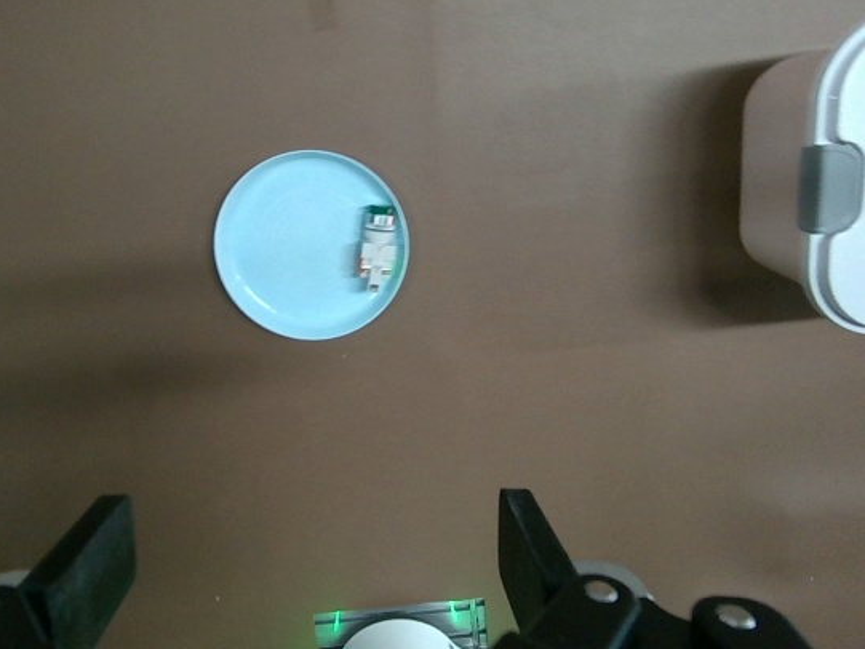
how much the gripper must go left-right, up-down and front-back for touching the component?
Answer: right: 2.8 centimeters, up: 4.9 centimeters, forward: 41.9 centimeters
